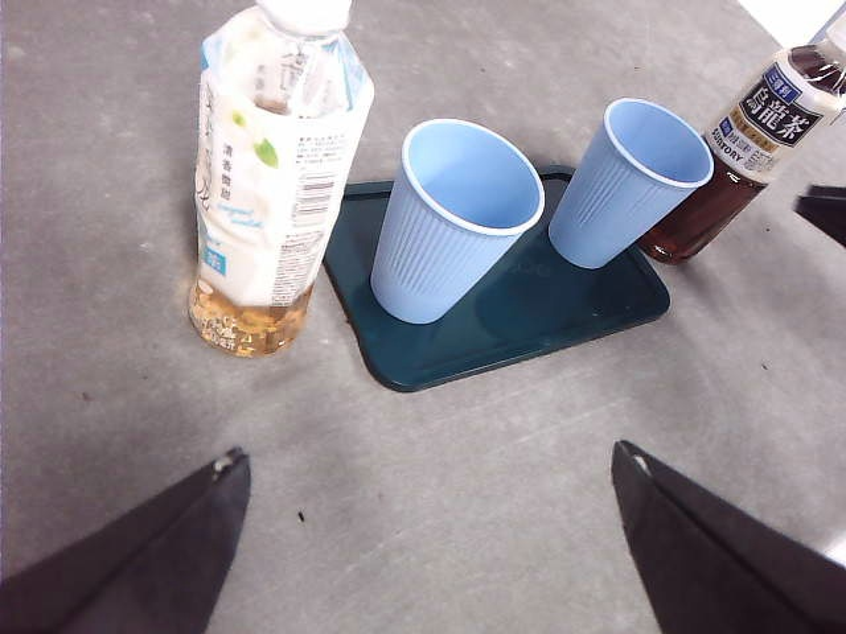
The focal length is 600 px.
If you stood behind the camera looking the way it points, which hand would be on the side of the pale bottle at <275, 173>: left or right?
Left

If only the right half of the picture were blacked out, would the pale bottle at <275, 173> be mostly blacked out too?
No

